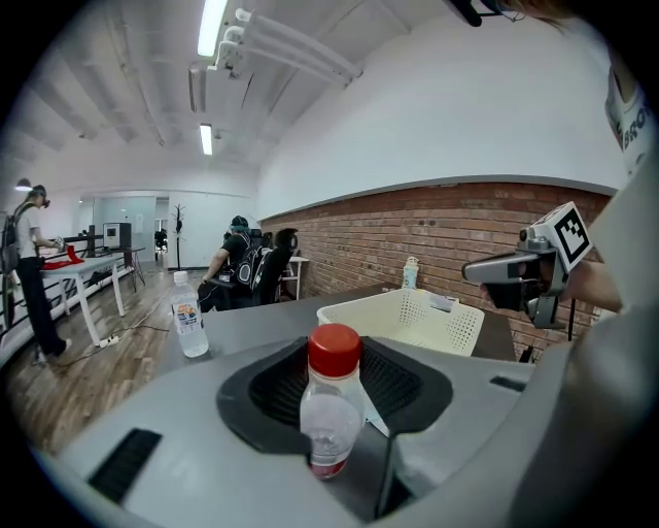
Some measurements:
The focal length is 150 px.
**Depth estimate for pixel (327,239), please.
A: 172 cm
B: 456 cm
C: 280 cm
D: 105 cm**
A

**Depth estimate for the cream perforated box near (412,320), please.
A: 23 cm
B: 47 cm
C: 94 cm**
B

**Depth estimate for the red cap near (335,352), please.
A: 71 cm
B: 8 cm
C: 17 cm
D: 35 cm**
B

